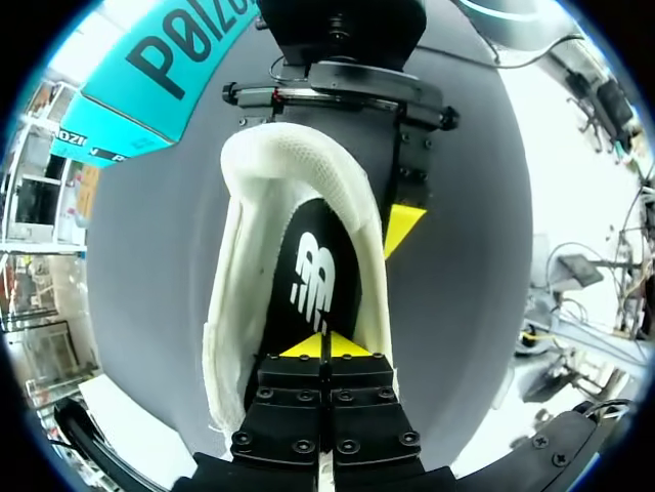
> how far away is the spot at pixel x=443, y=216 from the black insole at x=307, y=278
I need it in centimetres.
11.5 cm
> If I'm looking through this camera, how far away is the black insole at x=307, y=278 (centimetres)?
12.7 cm
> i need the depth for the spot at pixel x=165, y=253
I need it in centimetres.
18.6 cm
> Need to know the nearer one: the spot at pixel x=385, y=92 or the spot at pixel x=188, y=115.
the spot at pixel x=385, y=92
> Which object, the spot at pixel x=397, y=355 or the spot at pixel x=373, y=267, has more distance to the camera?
the spot at pixel x=397, y=355
